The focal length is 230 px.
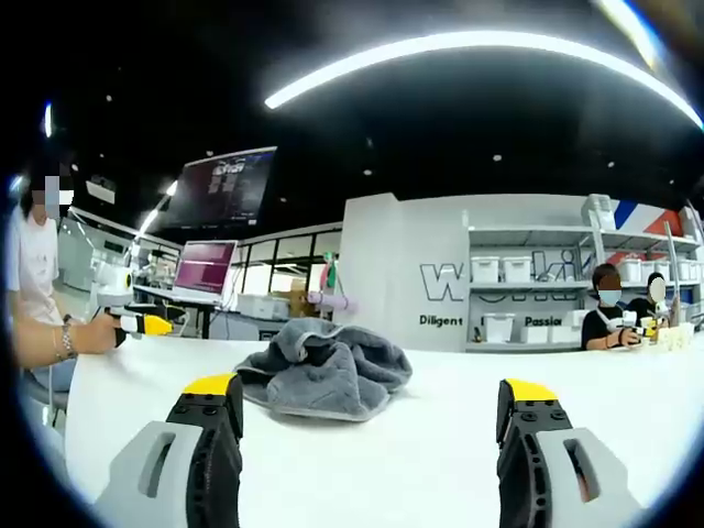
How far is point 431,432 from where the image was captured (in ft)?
0.746

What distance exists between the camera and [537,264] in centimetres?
224.4

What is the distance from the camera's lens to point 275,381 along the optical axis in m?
0.268

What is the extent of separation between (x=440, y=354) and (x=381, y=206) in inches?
101.72

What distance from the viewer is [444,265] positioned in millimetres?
2756

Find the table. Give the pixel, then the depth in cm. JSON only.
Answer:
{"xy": [440, 462], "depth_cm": 15.9}

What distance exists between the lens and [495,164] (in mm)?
2242

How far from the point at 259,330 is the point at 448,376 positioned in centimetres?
208.3

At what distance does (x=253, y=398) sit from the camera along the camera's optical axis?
0.260 m

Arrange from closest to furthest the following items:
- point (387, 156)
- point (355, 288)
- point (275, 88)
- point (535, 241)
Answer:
point (275, 88) → point (535, 241) → point (387, 156) → point (355, 288)

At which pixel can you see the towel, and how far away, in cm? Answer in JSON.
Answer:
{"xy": [323, 369], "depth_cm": 30.4}

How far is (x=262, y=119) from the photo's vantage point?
2.000 m

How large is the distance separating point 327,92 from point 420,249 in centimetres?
215.3

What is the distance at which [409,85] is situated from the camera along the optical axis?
5.069ft

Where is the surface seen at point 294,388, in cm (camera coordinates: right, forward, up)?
(-9.2, 26.2, -14.5)

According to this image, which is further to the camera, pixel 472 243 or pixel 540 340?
pixel 472 243

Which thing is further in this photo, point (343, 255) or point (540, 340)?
point (343, 255)

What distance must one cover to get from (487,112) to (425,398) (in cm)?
241.9

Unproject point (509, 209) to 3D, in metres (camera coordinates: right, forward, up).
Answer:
(1.850, 2.509, 0.851)
